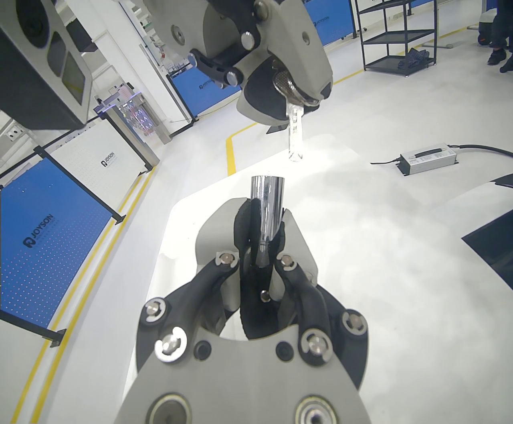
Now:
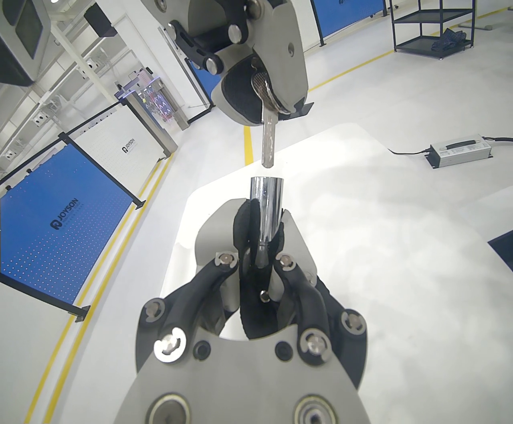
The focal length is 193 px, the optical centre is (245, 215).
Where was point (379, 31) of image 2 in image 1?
[350, 52]
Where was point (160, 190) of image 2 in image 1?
[142, 204]
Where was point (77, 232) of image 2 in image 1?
[51, 250]
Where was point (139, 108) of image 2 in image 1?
[120, 122]
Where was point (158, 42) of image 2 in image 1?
[140, 59]
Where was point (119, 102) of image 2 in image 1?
[98, 116]
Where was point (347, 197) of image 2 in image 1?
[327, 201]
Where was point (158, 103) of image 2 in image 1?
[139, 118]
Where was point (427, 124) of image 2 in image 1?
[396, 136]
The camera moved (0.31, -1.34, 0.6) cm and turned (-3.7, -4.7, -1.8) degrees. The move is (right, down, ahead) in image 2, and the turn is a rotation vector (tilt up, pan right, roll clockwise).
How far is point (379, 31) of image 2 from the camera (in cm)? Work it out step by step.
In image 1: (350, 52)
Lens distortion: too large to triangulate
Depth ~ 286.5 cm
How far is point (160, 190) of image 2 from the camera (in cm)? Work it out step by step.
In image 1: (142, 204)
Lens distortion: small
Without the rotation = (142, 204) rotated by (3.7, 4.7, 1.8) degrees = (162, 189)
Shift in x = 162 - 160 = 2 px, too small to triangulate
Depth ~ 275.6 cm
